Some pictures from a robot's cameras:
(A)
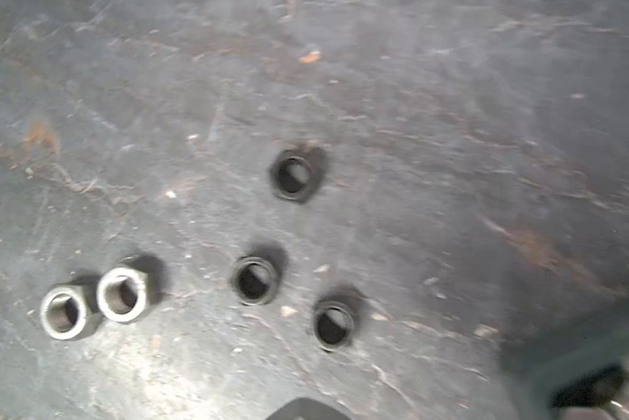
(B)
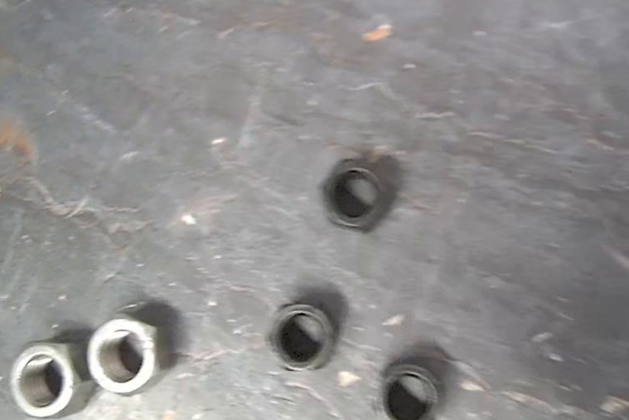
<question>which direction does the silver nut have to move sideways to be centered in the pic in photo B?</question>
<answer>Right.</answer>
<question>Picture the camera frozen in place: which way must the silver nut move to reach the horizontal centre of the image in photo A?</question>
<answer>Right.</answer>
